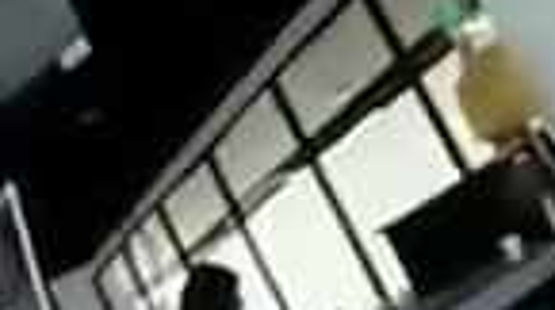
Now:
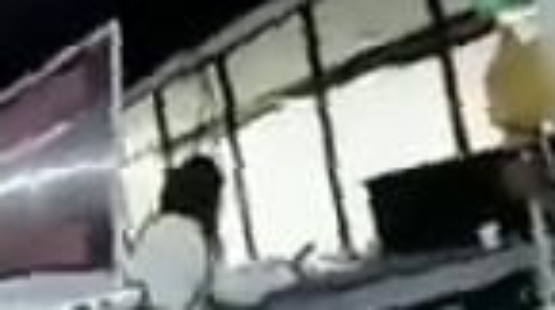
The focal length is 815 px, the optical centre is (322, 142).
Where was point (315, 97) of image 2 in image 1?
[310, 165]
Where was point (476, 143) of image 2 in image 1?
[473, 161]
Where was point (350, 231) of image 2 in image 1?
[383, 285]
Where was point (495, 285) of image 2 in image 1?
[532, 295]
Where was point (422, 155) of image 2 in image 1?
[428, 188]
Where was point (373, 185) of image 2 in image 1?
[391, 232]
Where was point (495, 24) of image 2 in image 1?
[453, 41]
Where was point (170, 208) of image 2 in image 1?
out of view
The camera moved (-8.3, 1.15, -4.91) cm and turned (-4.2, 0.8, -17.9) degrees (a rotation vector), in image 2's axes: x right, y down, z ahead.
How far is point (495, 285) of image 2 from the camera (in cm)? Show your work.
Match in image 1: (532, 295)
Lens distortion: too large to triangulate
Depth by eye ≈ 271.1 cm
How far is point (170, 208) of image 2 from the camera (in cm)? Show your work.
Match in image 1: out of view, so can't triangulate
Depth by eye ≈ 252.9 cm
